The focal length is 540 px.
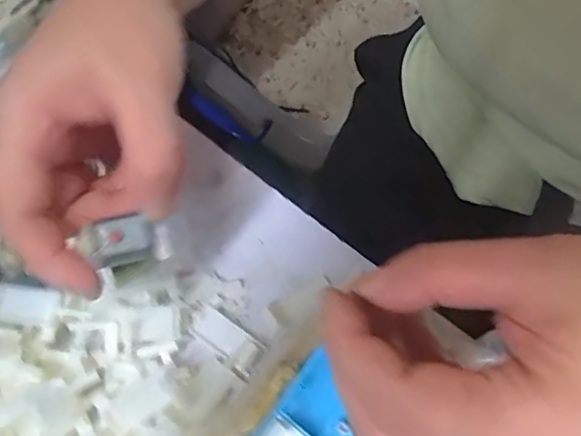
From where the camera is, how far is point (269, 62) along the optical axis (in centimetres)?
97.4

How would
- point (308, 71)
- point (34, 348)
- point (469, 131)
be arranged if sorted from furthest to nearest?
point (308, 71), point (469, 131), point (34, 348)

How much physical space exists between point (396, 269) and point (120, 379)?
0.164 metres

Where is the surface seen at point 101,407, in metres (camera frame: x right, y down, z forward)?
(-0.091, 0.090, 0.272)

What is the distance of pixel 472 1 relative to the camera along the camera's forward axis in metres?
0.242

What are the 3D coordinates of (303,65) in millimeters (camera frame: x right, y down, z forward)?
(25, -280, 976)

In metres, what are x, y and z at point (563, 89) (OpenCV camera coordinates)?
(0.121, -0.057, 0.236)

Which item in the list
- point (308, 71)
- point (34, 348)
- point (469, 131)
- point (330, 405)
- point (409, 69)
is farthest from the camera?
point (308, 71)

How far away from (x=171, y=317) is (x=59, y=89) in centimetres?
13.4

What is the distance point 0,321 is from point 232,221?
0.429 ft

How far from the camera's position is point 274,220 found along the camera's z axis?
1.060 feet

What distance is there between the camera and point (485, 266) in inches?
6.91

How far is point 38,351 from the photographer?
283 millimetres

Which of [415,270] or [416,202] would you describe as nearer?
[415,270]

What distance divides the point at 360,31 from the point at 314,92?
17.5 cm

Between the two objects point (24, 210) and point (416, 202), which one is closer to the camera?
point (24, 210)

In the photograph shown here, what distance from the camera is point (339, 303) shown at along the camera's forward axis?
176 millimetres

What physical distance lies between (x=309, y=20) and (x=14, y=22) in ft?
2.368

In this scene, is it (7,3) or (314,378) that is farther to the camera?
(7,3)

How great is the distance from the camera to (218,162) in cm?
33.3

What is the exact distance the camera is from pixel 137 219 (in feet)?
0.730

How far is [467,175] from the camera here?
1.229ft

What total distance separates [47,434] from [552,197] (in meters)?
0.314
